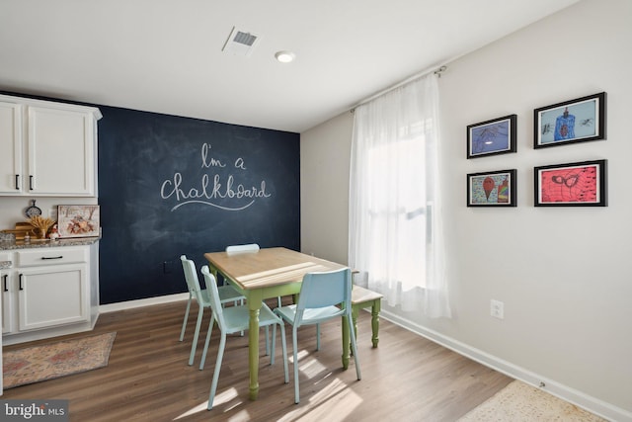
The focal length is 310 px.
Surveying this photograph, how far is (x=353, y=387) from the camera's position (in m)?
2.04

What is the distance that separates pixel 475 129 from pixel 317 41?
135cm

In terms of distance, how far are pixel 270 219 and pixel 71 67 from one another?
9.17 ft

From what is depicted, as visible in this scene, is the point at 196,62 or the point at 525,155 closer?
the point at 525,155

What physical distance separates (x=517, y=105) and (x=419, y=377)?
2002 mm

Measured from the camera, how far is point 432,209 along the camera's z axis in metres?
2.60

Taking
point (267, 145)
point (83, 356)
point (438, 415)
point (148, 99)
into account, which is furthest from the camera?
point (267, 145)

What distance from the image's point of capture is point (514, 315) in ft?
7.03

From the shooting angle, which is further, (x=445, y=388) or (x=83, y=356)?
(x=83, y=356)

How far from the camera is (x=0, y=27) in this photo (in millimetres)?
1974

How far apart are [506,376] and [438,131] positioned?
189cm

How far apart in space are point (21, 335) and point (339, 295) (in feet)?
9.65

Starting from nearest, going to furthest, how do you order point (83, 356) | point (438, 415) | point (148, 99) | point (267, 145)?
point (438, 415) < point (83, 356) < point (148, 99) < point (267, 145)

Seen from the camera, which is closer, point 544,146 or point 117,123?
point 544,146

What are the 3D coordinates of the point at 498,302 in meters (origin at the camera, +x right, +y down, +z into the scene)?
(1.32, 0.67, 2.23)

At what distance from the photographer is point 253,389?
1905mm

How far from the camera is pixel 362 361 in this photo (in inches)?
94.3

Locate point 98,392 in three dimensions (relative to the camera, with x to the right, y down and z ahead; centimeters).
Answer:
(-141, 118, 199)

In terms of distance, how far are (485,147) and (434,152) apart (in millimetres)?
402

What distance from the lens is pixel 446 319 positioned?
260cm

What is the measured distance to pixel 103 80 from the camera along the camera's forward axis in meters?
2.81

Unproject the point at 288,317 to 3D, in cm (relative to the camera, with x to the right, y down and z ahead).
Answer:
(-18, 72, 209)

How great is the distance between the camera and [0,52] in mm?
2295
